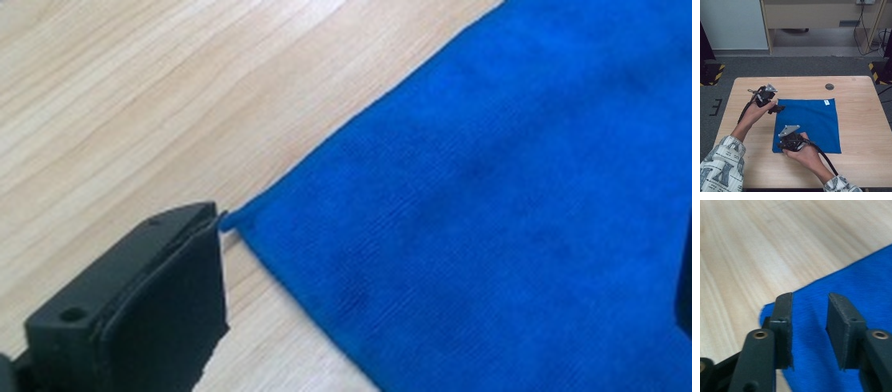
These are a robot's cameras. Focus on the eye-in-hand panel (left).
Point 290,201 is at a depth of 8.1 inches.
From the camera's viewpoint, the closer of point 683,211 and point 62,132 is point 683,211.
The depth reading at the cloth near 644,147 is 7.7 inches.
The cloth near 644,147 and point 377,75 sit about 4.2 inches from each other.
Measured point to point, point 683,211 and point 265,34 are 7.1 inches apart.
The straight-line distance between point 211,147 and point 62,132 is 2.5 inches.
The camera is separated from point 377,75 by 9.0 inches.
